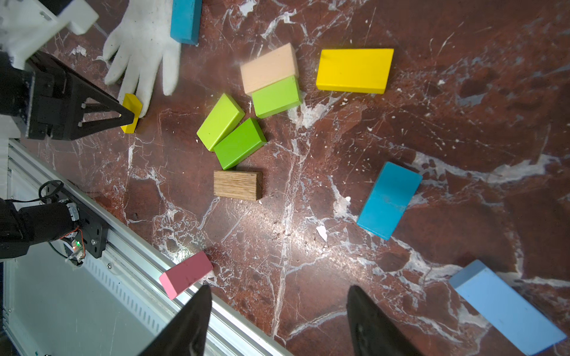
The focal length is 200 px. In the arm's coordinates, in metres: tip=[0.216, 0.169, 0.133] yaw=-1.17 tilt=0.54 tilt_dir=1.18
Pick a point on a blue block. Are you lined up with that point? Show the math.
Blue block: pixel (389, 200)
Where the gripper would land: (326, 220)
Gap right in the picture ≈ 0.056 m
Gap up in the picture ≈ 0.026 m
Picture right, in the arm's axes = (cos(yaw), sin(yaw)) = (cos(-1.17), sin(-1.17)) = (0.390, -0.921)
Picture up, in the arm's axes = (-sin(yaw), cos(yaw)) = (0.921, 0.390)
Move = gap right × picture right + gap up × picture up = 0.056 × (0.390, -0.921) + 0.026 × (0.921, 0.390) = (0.046, -0.041) m
Target = tip + move = (0.216, 0.169) + (0.046, -0.041) = (0.262, 0.128) m
Length of the move = √(0.046² + (-0.041)²) = 0.062 m
Lined up (within 0.02 m)? 0.062 ≥ 0.02, so no
